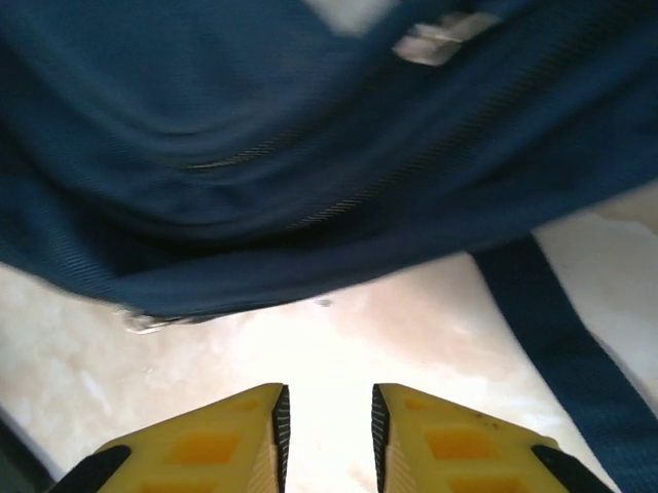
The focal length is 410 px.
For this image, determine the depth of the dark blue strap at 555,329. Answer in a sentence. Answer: The dark blue strap at 555,329 appears at a camera distance of 15 cm.
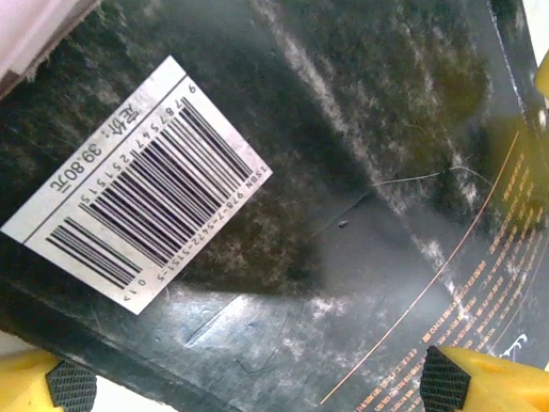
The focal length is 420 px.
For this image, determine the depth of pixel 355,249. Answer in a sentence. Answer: Pixel 355,249 appears at a camera distance of 11 cm.
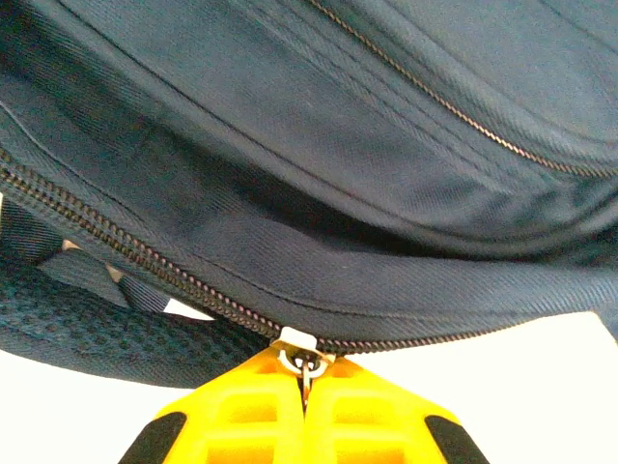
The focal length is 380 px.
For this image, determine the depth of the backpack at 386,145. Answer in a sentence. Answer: The backpack at 386,145 appears at a camera distance of 12 cm.
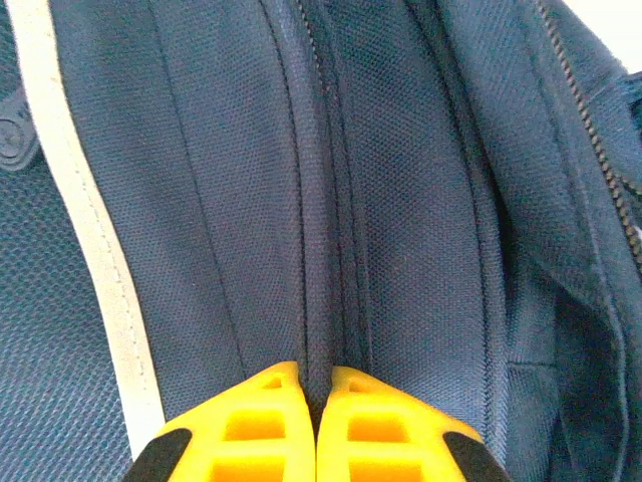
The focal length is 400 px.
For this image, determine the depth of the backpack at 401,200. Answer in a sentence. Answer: The backpack at 401,200 appears at a camera distance of 10 cm.
